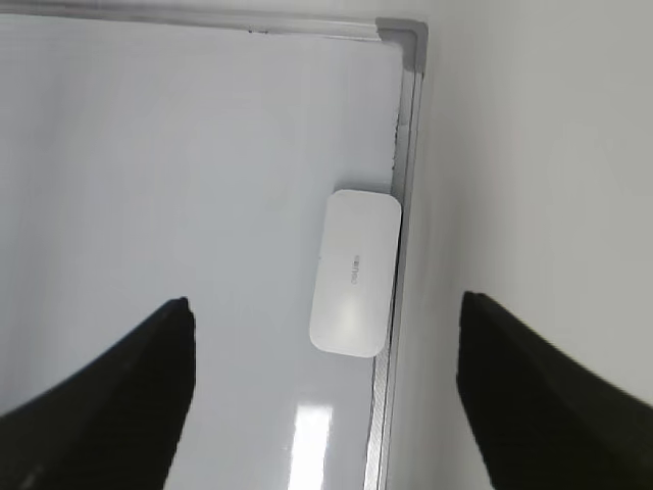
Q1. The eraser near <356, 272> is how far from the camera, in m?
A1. 0.43

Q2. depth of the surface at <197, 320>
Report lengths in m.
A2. 0.44

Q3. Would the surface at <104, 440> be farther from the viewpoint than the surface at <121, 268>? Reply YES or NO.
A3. NO

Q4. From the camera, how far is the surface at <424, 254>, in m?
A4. 0.44

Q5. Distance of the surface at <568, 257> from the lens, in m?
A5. 0.43

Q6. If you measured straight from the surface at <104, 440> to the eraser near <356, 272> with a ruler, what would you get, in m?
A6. 0.36

